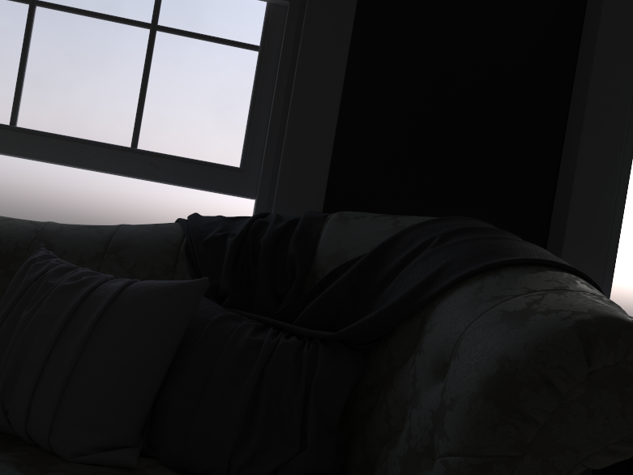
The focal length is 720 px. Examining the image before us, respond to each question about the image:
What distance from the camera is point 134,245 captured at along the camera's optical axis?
2.02m

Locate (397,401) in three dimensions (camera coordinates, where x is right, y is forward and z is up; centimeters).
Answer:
(17, 149, -34)

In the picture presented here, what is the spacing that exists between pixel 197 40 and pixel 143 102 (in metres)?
0.30

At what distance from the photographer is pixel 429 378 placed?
54.2 inches

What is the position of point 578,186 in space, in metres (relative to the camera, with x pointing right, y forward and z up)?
(0.99, 2.77, 0.19)

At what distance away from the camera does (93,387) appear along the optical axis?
1529 millimetres

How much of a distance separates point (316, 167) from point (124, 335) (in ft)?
3.98

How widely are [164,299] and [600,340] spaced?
0.95 metres

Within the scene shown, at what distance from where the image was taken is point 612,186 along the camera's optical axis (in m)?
2.79

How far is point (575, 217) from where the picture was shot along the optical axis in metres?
2.76

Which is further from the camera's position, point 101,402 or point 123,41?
point 123,41

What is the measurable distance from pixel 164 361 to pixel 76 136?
128cm

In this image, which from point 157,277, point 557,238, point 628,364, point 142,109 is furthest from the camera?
point 557,238

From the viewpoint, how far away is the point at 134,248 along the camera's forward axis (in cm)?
201

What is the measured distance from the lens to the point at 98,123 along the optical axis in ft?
8.56

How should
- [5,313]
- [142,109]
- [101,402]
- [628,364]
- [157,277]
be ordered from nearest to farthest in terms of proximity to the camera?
[628,364], [101,402], [5,313], [157,277], [142,109]

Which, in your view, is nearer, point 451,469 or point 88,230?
point 451,469

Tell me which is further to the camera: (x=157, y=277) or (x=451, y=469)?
(x=157, y=277)

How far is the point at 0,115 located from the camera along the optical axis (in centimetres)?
256

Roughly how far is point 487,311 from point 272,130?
4.87 feet

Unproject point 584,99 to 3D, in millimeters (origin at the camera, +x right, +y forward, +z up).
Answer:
(1023, 2806, 525)

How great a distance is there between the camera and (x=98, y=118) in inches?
103

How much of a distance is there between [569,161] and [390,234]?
51.8 inches
